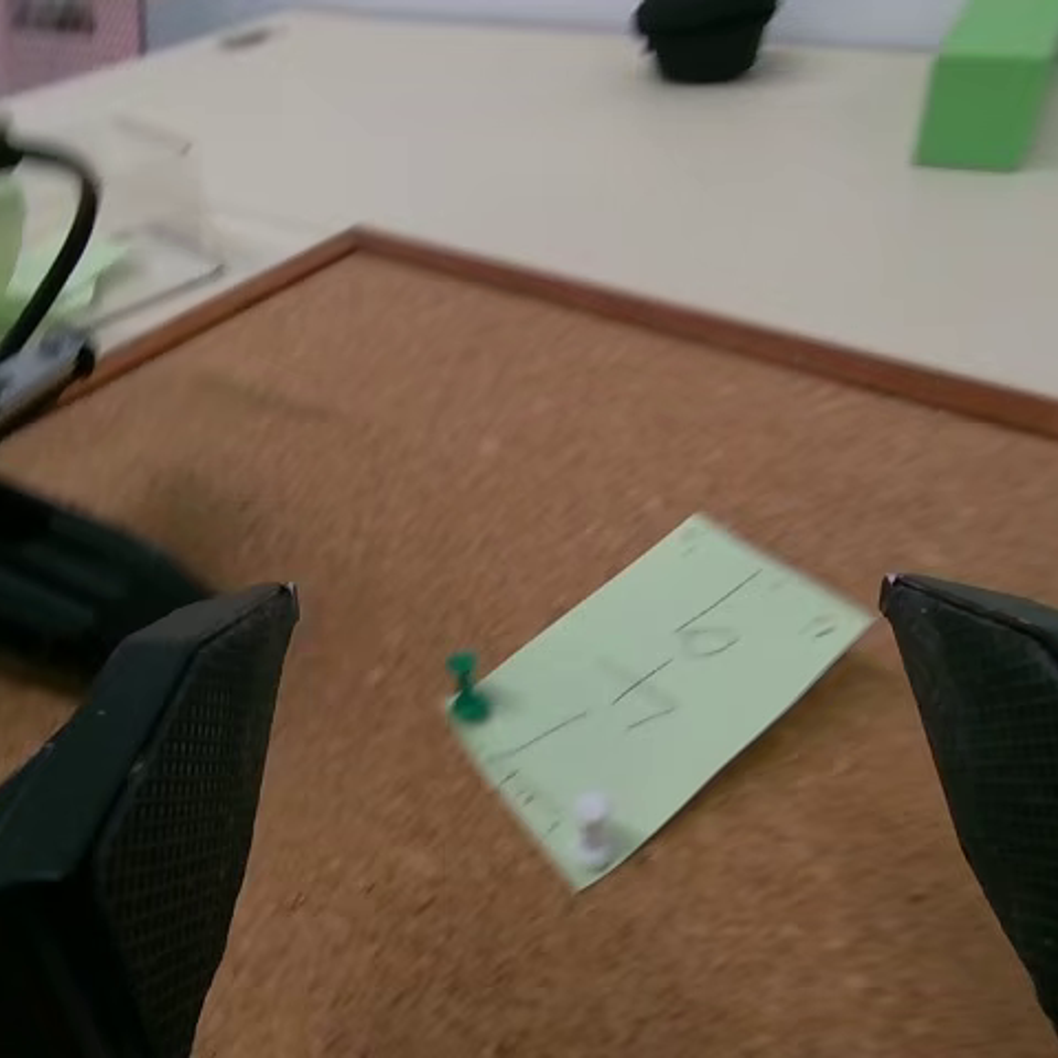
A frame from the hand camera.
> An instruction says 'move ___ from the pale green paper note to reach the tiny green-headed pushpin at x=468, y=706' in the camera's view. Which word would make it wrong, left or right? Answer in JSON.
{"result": "right"}
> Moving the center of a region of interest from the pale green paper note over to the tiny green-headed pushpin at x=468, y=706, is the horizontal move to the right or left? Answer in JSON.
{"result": "left"}
